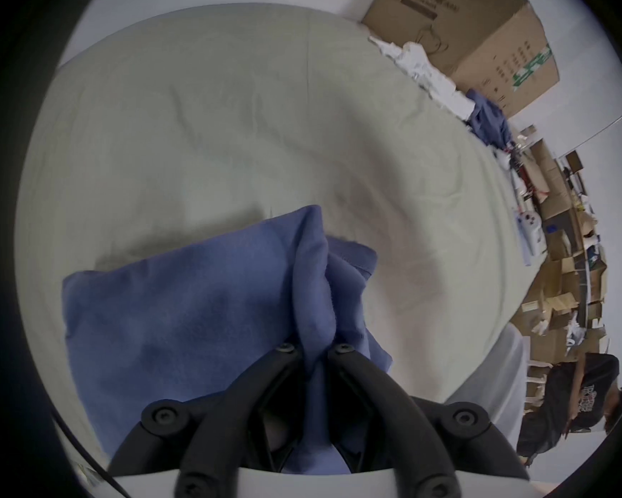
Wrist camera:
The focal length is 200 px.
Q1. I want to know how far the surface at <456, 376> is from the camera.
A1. 6.8 inches

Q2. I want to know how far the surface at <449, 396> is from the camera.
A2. 6.5 inches

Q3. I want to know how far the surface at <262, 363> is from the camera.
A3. 3.0 inches

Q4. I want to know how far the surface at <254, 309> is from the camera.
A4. 4.8 inches

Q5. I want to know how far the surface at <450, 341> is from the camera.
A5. 7.0 inches

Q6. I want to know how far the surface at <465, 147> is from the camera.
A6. 12.2 inches

